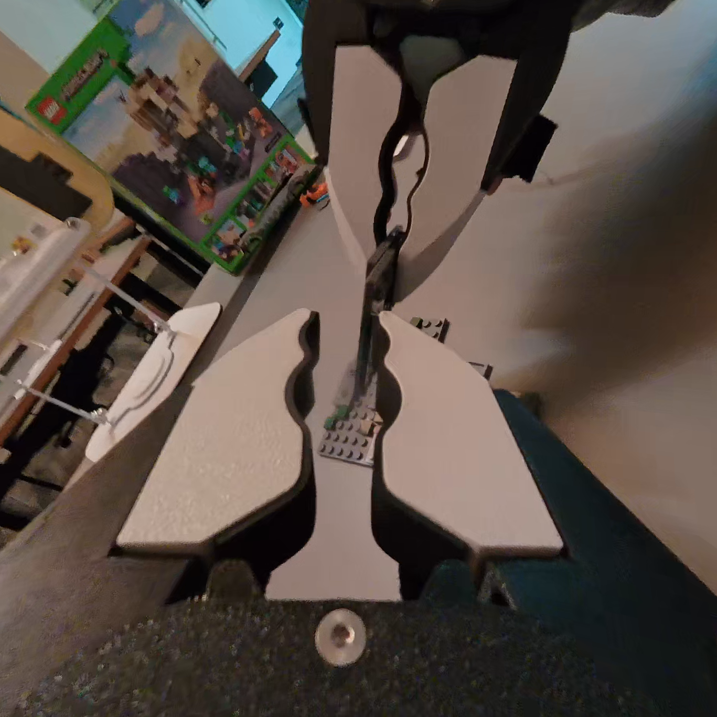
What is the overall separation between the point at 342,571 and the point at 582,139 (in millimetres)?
293

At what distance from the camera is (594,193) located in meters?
0.24

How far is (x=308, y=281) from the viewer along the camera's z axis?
1.341ft

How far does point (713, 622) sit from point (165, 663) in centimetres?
14.8

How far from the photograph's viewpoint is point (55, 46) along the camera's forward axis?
3776mm

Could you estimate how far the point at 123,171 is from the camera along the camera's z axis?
464mm

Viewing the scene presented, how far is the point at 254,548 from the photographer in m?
0.07

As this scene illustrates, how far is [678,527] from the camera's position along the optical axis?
0.14 meters

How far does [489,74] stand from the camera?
14.1 cm

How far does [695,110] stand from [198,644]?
1.027ft

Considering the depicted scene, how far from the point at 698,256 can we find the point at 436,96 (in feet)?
0.44

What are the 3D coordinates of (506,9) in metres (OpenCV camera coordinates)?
(0.047, -0.112, 0.133)

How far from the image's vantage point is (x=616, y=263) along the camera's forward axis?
20.7cm

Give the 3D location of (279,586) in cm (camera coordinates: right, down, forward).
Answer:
(-4.3, 12.4, 23.2)

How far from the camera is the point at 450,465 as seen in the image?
0.08m

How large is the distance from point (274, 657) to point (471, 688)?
0.071 ft

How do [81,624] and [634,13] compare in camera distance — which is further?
[634,13]

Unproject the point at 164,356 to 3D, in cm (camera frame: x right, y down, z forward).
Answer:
(-24.9, -0.3, 53.4)

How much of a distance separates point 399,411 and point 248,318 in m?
0.39

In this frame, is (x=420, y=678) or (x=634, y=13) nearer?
(x=420, y=678)
